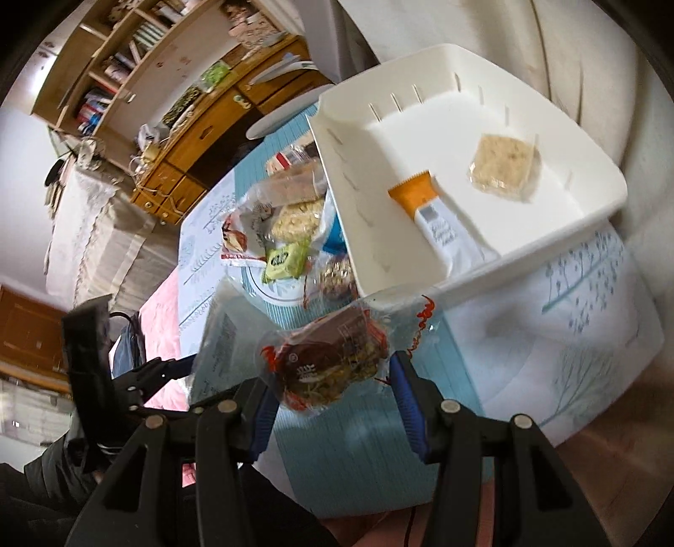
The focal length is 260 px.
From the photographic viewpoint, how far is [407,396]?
89mm

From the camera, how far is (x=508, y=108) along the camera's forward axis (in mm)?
201

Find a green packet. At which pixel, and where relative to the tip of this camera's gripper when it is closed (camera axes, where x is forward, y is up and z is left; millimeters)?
[287,259], offset (172, 73, 61)

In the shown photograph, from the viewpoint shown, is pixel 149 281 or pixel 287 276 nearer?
pixel 287 276

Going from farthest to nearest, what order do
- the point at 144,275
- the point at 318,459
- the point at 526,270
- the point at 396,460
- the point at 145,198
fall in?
the point at 144,275
the point at 145,198
the point at 318,459
the point at 396,460
the point at 526,270

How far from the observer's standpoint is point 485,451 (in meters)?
0.062

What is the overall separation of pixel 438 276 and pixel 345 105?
0.275 meters

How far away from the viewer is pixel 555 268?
0.179 metres

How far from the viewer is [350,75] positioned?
480 millimetres

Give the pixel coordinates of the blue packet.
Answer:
[224,350]

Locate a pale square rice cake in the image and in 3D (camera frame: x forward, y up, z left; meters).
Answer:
[506,165], at (0.197, 0.127, -0.171)

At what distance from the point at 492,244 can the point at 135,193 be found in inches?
60.09

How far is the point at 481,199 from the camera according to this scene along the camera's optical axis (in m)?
0.231

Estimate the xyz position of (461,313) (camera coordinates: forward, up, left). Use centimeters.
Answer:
(21.6, -2.1, -11.3)

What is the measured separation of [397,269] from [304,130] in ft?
1.158

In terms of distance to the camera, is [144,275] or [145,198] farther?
[144,275]

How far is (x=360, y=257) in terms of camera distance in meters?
0.200

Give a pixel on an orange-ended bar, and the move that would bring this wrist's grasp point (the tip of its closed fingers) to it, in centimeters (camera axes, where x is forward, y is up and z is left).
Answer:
(430, 211), offset (10.5, 11.4, -9.0)

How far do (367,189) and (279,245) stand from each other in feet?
0.467

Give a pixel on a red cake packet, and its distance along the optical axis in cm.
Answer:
[234,245], 32.8 cm

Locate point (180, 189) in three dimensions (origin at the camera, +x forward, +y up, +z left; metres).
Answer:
(1.097, 0.532, 0.828)

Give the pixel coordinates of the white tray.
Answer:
(338,177)

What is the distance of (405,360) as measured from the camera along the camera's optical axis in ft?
0.349
